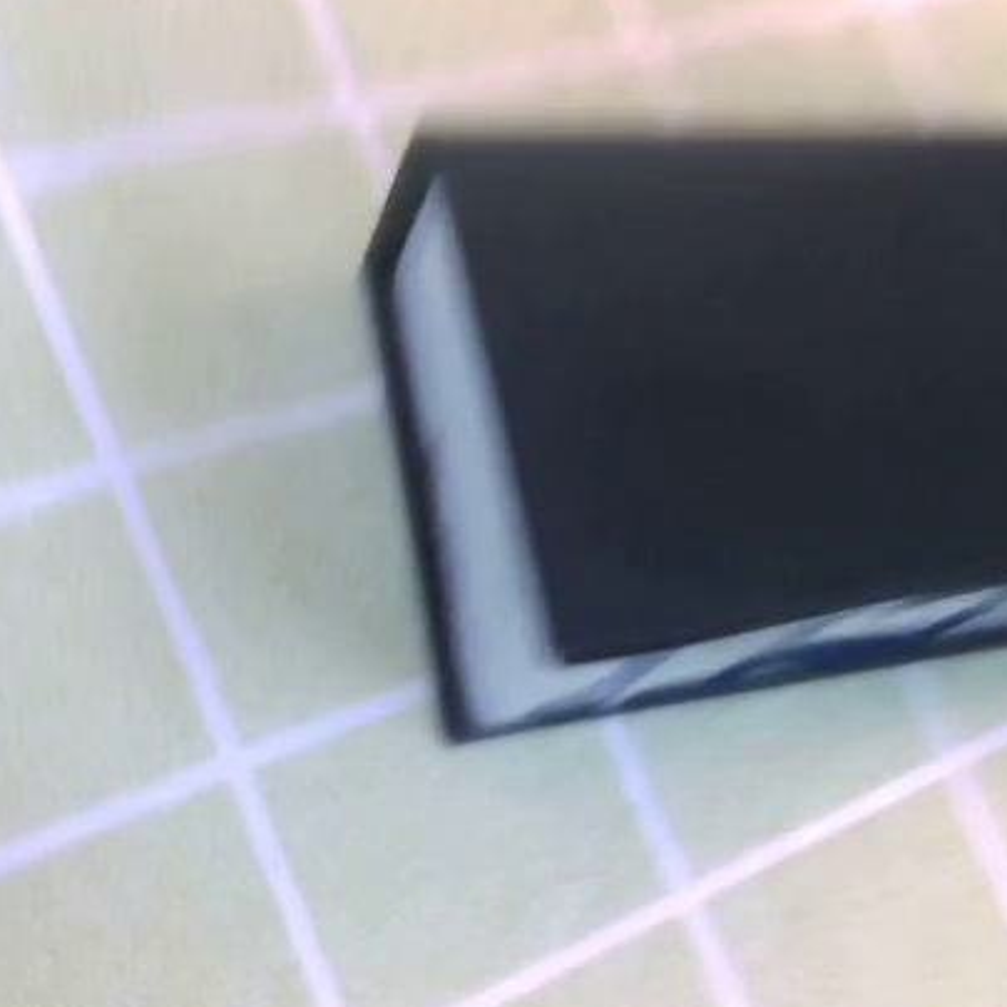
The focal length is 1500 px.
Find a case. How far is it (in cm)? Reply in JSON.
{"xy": [903, 379], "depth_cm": 17.9}
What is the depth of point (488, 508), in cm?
17.6
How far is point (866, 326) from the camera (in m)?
0.18
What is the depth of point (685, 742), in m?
0.20
